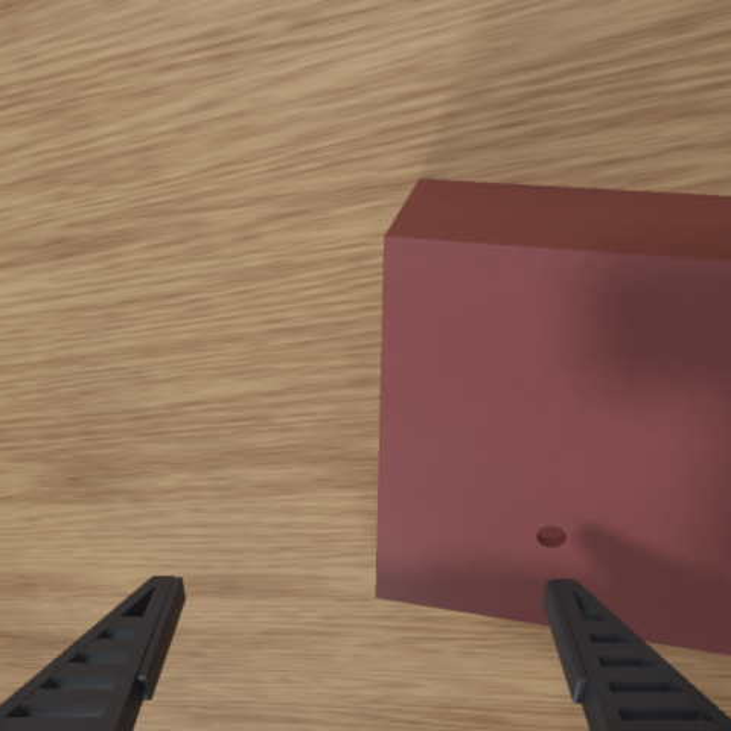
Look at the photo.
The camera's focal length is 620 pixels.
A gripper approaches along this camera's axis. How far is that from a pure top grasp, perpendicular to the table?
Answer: 30°
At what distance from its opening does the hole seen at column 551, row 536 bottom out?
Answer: 3mm
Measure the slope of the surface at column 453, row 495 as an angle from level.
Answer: 0°
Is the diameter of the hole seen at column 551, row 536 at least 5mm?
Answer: yes
